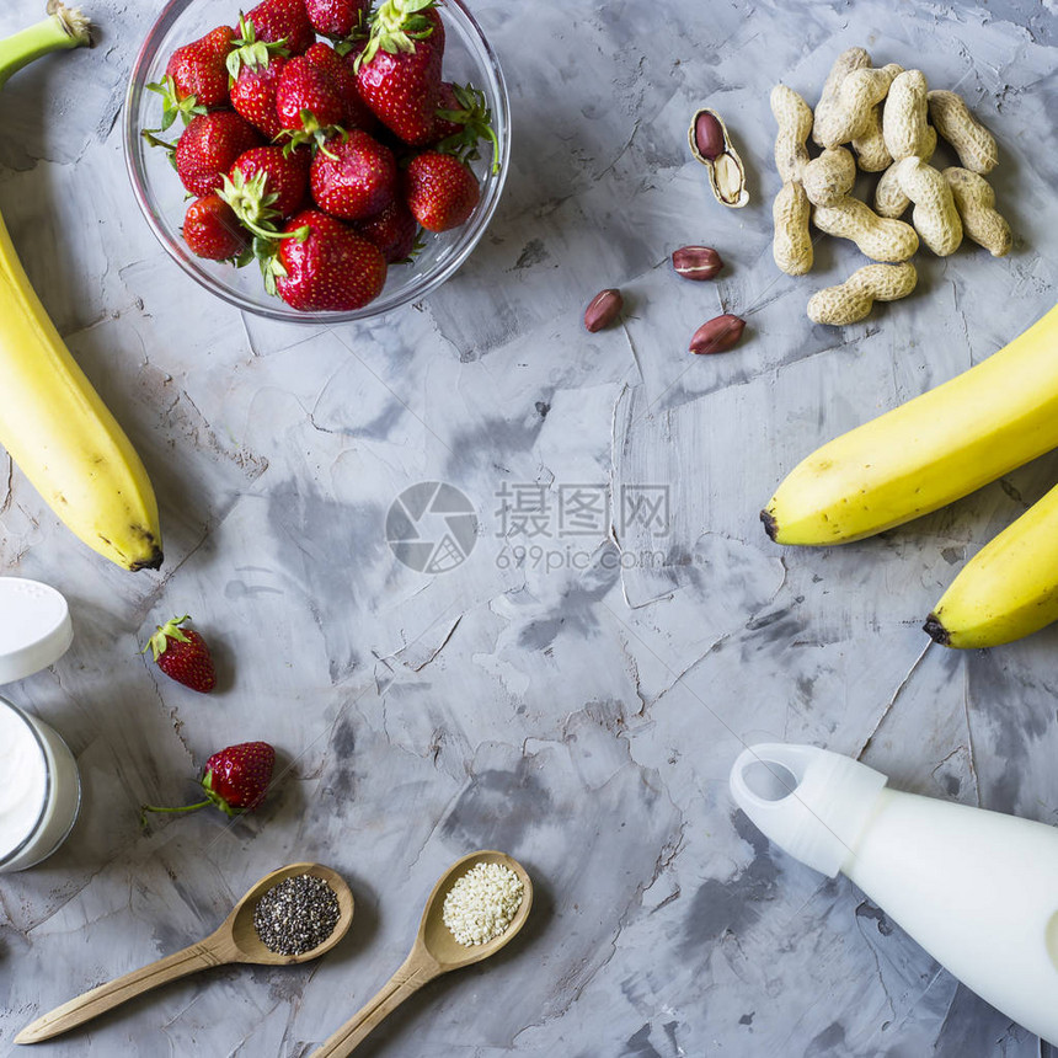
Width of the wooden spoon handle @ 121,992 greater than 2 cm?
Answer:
no
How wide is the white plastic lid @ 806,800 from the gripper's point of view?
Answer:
about 3.9 cm
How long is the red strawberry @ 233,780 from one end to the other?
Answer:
about 5.4 cm
